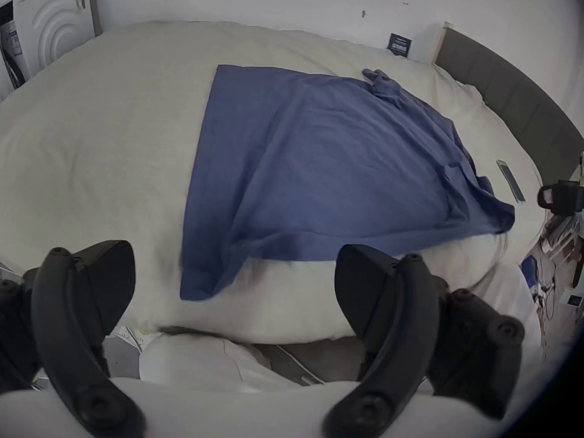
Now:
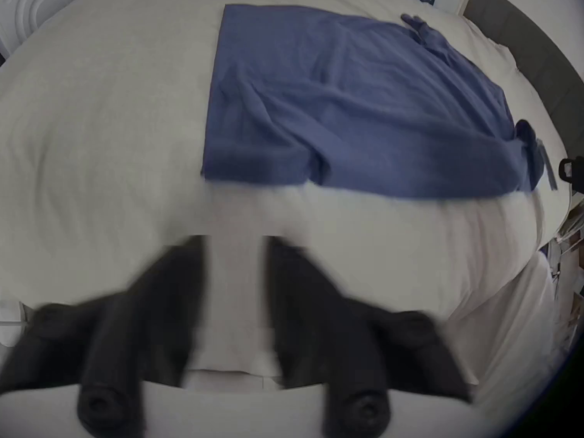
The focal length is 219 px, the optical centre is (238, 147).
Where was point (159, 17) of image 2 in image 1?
[167, 70]
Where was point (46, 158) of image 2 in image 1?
[79, 158]
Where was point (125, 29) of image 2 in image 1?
[140, 76]
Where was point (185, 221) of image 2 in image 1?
[179, 200]
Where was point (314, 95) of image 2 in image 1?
[271, 132]
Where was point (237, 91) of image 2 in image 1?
[219, 128]
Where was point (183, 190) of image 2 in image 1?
[179, 183]
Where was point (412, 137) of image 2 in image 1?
[345, 160]
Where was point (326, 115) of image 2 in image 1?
[278, 145]
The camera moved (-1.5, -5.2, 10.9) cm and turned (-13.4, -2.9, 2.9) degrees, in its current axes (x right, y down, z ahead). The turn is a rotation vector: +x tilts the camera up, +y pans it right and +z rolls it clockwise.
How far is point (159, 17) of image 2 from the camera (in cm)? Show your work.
In image 1: (167, 70)
Lens distortion: too large to triangulate
Depth ≈ 36.8 cm
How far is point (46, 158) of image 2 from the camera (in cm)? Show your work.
In image 1: (79, 158)
Lens distortion: too large to triangulate
Depth ≈ 19.5 cm
